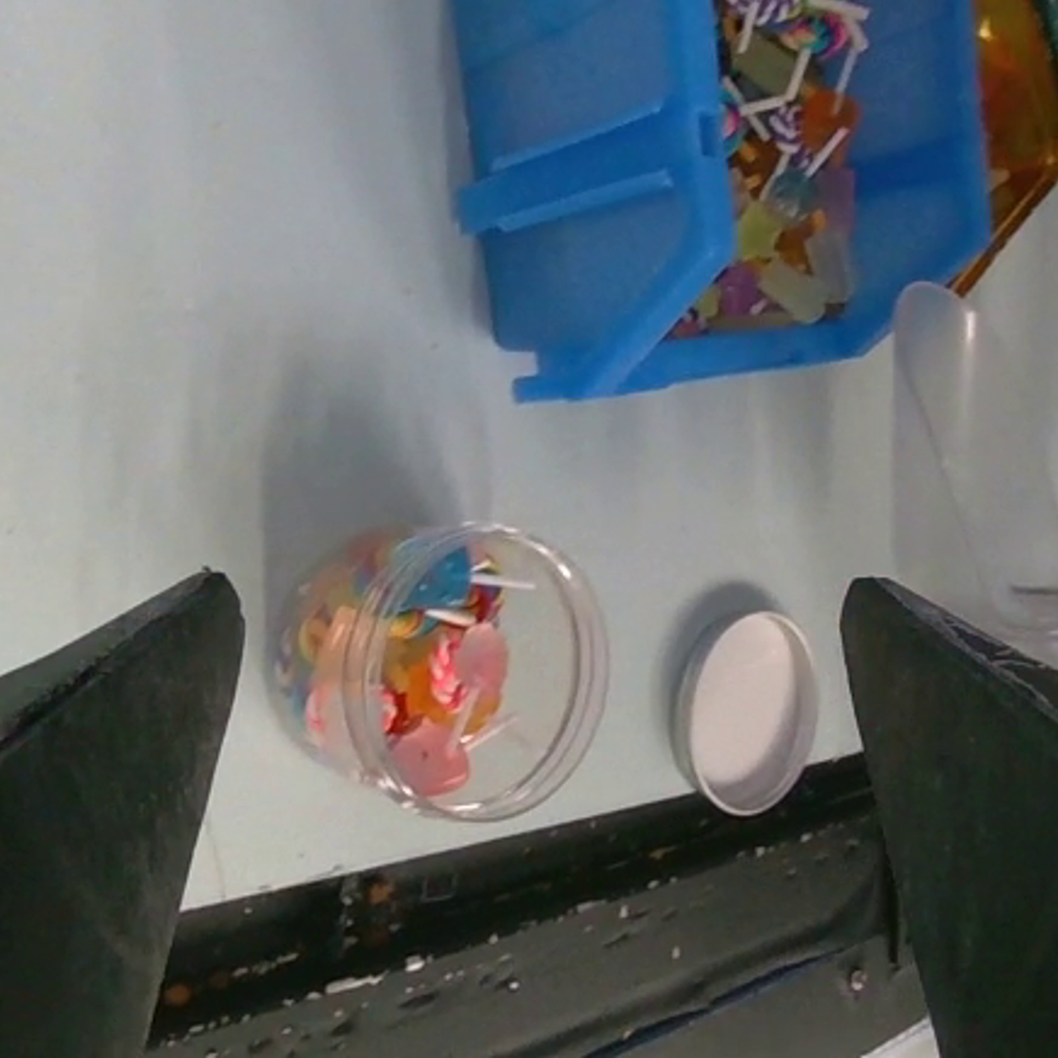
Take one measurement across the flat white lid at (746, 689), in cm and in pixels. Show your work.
Actual size ≈ 8.6 cm
Edges: (746, 612), (746, 816)
Apparent size = 816 - 612 = 204 px
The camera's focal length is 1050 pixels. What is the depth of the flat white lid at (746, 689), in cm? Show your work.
Distance from the camera = focal length · actual size / apparent size = 1050 · 8.6 / 204 = 44.3 cm
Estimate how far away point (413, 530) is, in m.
0.338
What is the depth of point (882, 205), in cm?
38.6
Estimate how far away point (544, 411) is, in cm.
38.1
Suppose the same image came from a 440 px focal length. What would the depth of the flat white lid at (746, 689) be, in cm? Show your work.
Distance from the camera = focal length · actual size / apparent size = 440 · 8.6 / 204 = 18.5 cm
